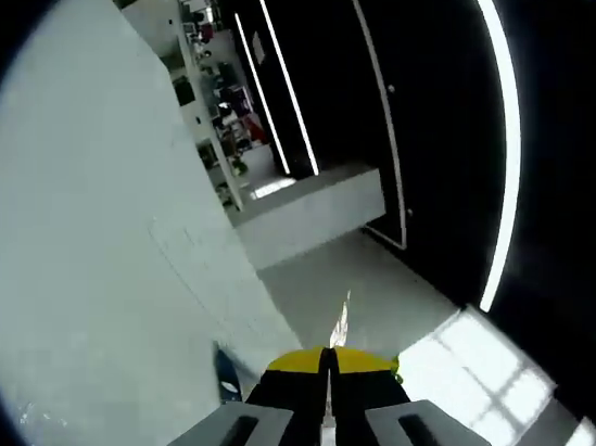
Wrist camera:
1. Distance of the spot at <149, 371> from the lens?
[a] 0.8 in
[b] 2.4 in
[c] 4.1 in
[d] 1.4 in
c
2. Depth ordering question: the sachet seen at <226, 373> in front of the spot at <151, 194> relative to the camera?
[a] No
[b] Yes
b
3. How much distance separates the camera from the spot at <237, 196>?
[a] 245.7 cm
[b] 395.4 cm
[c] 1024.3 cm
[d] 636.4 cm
a
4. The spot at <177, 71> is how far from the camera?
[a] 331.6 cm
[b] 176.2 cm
b
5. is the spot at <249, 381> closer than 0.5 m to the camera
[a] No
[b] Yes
b
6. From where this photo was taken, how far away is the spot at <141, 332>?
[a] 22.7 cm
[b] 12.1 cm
b
